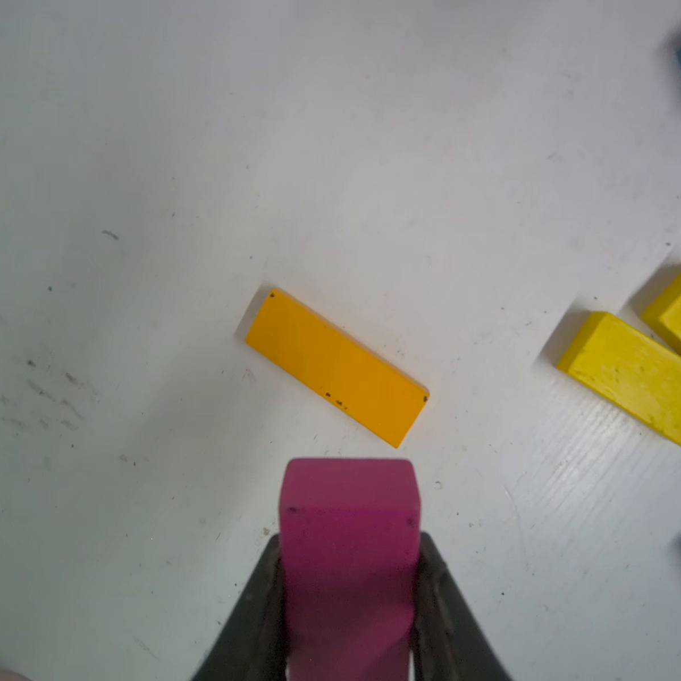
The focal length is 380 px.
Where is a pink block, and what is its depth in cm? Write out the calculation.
Position in the image: (349, 502)
Edge pixels: (283, 570), (416, 570)
Span in the image = 416 - 283 = 133 px
True span ≈ 2.7 cm
Distance = focal length × true span / span in the image = 380 × 2.7 / 133 = 7.7 cm
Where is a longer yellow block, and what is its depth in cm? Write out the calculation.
Position in the image: (353, 379)
Edge pixels: (257, 314), (414, 420)
Span in the image = √((414 - 257)² + (420 - 314)²) = 189 px
True span ≈ 8.9 cm
Distance = focal length × true span / span in the image = 380 × 8.9 / 189 = 17.9 cm
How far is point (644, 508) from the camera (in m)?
0.181
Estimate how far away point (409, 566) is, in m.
0.077
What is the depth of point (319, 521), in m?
0.074
